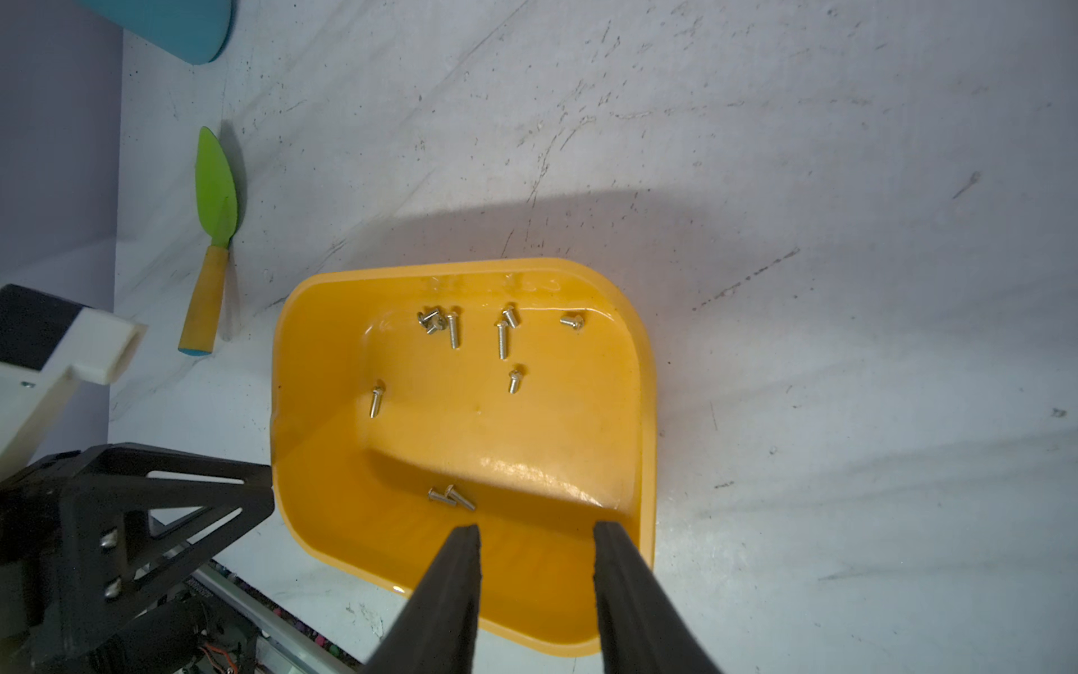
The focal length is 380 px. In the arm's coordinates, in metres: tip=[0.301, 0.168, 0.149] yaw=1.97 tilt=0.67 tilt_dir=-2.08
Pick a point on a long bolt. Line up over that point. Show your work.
Long bolt: pixel (455, 328)
Going straight down, the gripper lands at: (639, 438)
Offset right in the image ≈ -0.128 m
Offset up in the image ≈ 0.060 m
Image right, in the arm's axes = (cos(yaw), sin(yaw)) = (cos(1.97), sin(1.97)) = (-0.389, 0.921)
Image up, in the arm's axes = (-sin(yaw), cos(yaw)) = (-0.921, -0.389)
Move = offset right * image right + offset up * image up = -0.128 * (-0.389, 0.921) + 0.060 * (-0.921, -0.389) = (-0.005, -0.141) m
Target = tip + move = (0.301, 0.168) + (-0.005, -0.141) = (0.296, 0.027) m
Length of the move = sqrt((-0.005)^2 + (-0.141)^2) = 0.141 m
Lined up already (within 0.02 m)? 0.141 >= 0.02, so no
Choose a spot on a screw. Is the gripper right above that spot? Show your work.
Screw: pixel (379, 389)
Going straight down, the gripper lands at: (639, 438)
Offset right in the image ≈ -0.202 m
Offset up in the image ≈ 0.017 m
Image right, in the arm's axes = (cos(yaw), sin(yaw)) = (cos(1.97), sin(1.97)) = (-0.389, 0.921)
Image up, in the arm's axes = (-sin(yaw), cos(yaw)) = (-0.921, -0.389)
Move = offset right * image right + offset up * image up = -0.202 * (-0.389, 0.921) + 0.017 * (-0.921, -0.389) = (0.063, -0.193) m
Target = tip + move = (0.301, 0.168) + (0.063, -0.193) = (0.364, -0.025) m
Length of the move = sqrt(0.063^2 + (-0.193)^2) = 0.203 m
Lined up (within 0.02 m)? 0.203 >= 0.02, so no
